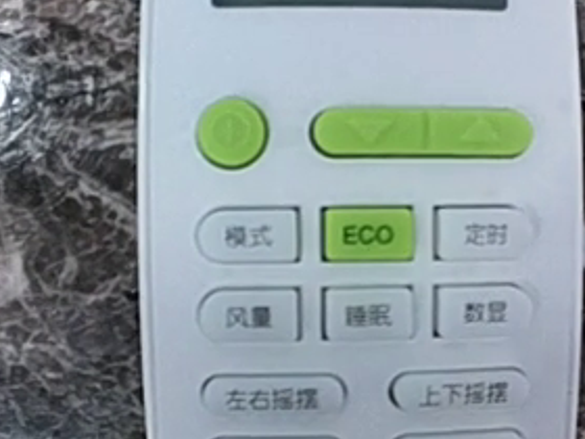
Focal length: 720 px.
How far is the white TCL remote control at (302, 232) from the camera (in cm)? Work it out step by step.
Physical size ~ 5.4 cm
Edge pixels: (141, 232), (579, 232)
Apparent size = 579 - 141 = 438 px
Distance from the camera = focal length * physical size / apparent size = 720 * 5.4 / 438 = 8.9 cm
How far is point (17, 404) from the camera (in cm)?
9.9
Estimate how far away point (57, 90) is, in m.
0.098
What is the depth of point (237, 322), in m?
0.084
